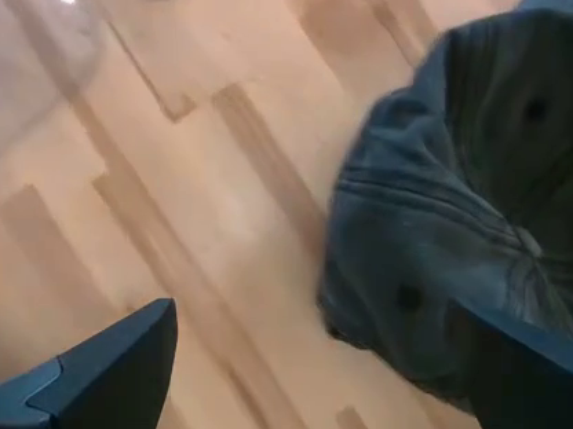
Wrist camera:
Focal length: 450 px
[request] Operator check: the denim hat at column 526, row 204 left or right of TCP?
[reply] For alignment with the denim hat at column 526, row 204, the direction of travel is right.
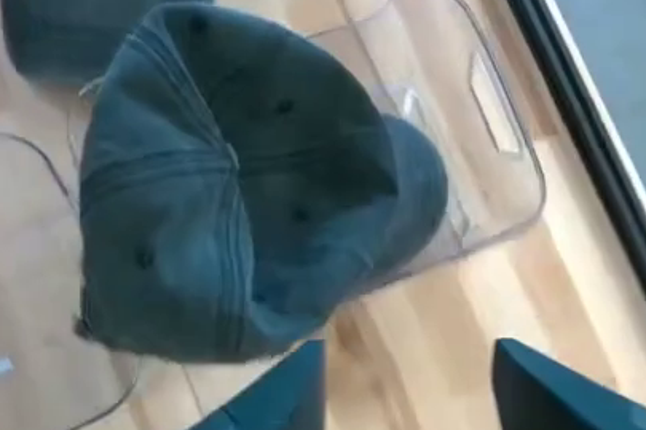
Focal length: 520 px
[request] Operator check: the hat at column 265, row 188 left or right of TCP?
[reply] For alignment with the hat at column 265, row 188, the direction of travel is left.
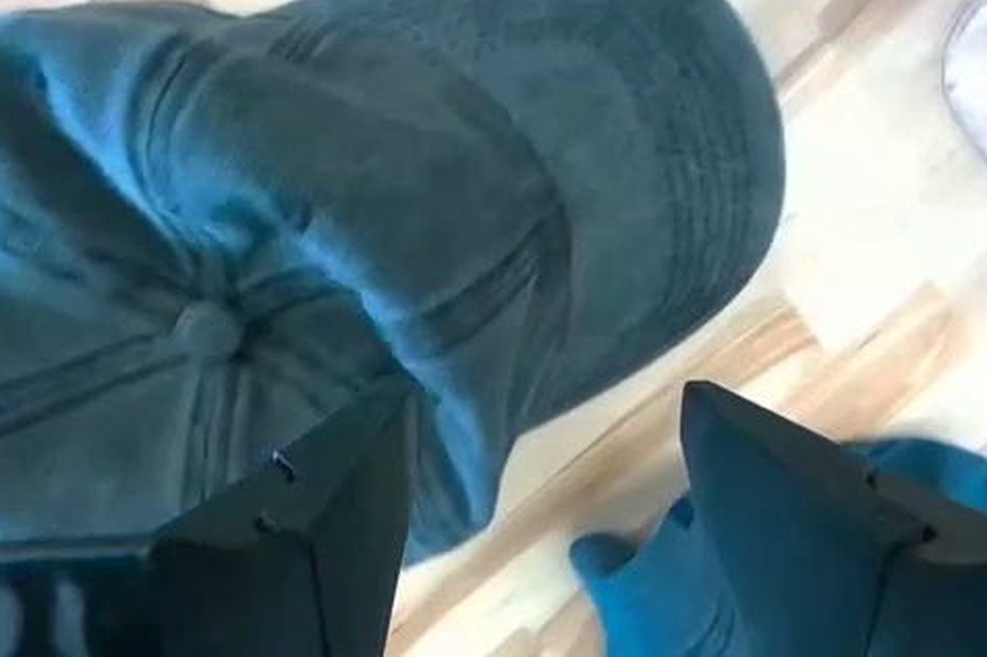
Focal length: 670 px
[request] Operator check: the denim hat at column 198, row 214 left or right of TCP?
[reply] For alignment with the denim hat at column 198, row 214, the direction of travel is left.
